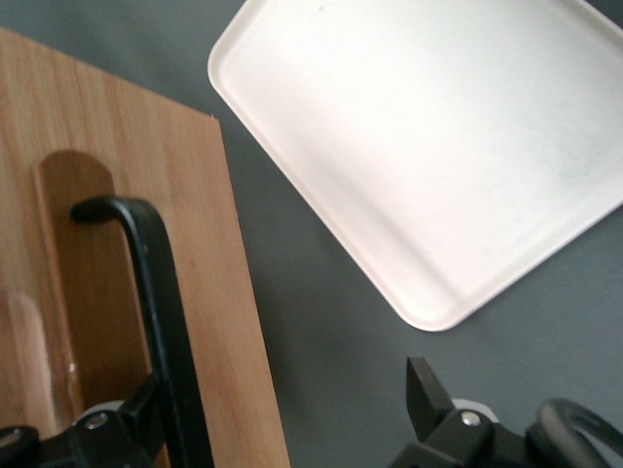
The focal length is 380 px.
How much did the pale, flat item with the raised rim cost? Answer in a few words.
Can't tell from the photo.

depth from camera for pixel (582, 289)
29 cm.

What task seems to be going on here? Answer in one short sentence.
The gripper seems to be working near a wooden panel and a tray, but the exact task isn't clear.

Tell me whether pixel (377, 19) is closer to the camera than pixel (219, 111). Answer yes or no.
Yes.

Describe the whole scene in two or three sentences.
A white tray with rounded corners and a raised rim lies on a dark grey surface. To the left is a light wooden panel with a darker brown, round-ended shape on it, and a bent black bar passes over it. Black gripper parts with metal screws show along the bottom edge.

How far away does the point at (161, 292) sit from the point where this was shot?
12 cm.

